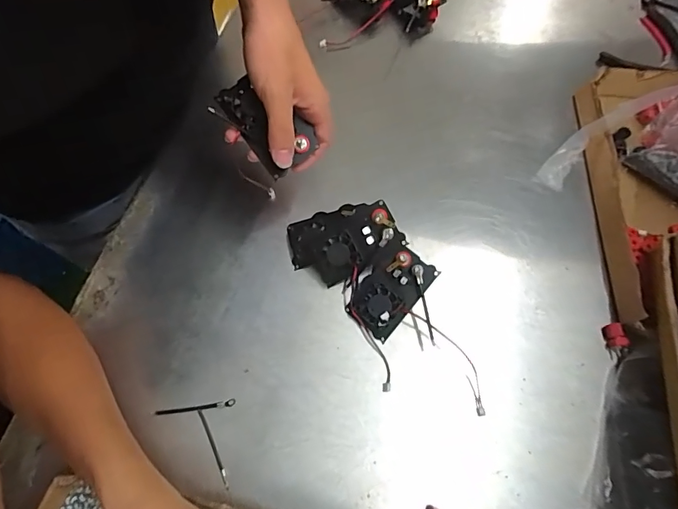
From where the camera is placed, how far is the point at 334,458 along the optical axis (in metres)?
0.393

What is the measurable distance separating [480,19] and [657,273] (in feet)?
1.402

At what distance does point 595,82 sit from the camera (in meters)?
0.521

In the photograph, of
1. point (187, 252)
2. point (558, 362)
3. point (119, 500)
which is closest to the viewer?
point (119, 500)

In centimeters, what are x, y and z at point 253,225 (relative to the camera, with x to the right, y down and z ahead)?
(-9.5, -3.2, 47.6)

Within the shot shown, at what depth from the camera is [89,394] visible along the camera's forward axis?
34.6cm

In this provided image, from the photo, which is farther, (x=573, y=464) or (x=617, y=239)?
(x=617, y=239)

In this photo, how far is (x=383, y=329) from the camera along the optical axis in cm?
42.8

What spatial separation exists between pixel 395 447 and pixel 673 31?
64.1 centimetres

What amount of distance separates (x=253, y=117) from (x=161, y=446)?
0.310 m

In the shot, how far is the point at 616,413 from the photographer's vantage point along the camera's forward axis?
1.286 feet

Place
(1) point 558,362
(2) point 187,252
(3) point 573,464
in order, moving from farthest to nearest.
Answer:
(2) point 187,252 → (1) point 558,362 → (3) point 573,464

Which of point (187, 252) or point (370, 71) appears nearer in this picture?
point (187, 252)

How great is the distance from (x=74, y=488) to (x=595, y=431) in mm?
464

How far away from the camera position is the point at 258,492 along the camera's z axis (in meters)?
0.377

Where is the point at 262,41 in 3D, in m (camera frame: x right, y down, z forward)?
(-0.060, -0.165, 0.333)

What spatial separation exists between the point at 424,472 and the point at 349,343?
134mm

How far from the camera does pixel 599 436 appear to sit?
0.389 meters

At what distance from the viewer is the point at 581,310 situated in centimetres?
44.2

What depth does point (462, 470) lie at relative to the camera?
0.389 m

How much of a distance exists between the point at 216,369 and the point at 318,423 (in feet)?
0.367

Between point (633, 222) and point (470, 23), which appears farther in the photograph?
point (470, 23)

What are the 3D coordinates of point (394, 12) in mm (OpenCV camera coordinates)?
(78, -340, 602)
